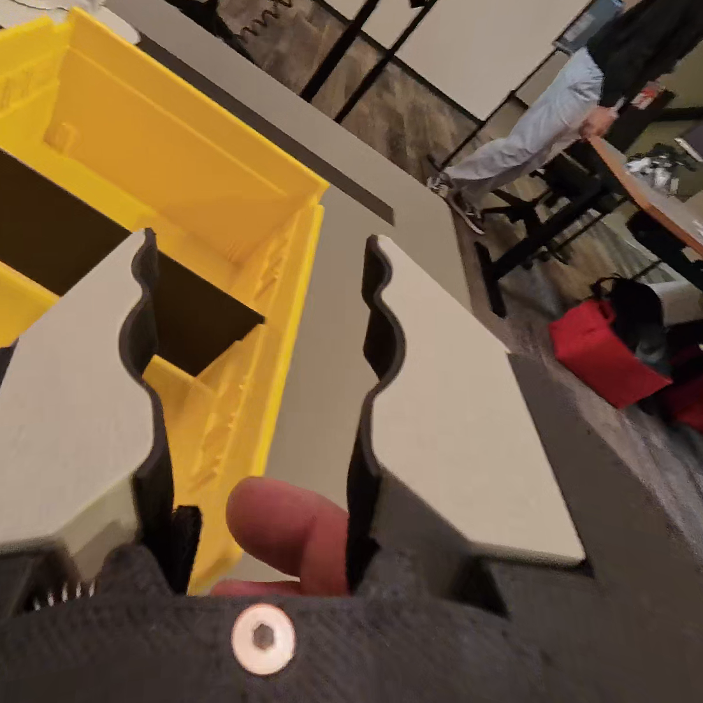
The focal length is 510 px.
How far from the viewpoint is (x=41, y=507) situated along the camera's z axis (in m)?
0.062

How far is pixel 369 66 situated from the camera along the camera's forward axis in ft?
12.741

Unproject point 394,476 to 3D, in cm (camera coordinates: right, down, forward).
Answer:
(0.5, 1.6, 7.5)

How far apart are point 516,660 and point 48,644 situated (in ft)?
0.146

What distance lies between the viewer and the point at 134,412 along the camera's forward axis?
0.076m

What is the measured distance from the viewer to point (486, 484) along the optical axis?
76 mm

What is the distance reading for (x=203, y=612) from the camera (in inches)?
2.10

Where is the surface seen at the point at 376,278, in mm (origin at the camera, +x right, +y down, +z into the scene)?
(5, -18, 122)

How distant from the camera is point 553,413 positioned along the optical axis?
0.088m

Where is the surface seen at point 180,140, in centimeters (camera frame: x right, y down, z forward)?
(-12.6, -15.5, 34.4)

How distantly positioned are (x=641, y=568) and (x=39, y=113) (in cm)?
39.7

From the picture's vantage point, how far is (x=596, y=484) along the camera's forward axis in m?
0.079

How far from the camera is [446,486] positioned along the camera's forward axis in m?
0.075

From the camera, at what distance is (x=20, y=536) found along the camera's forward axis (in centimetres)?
5.9
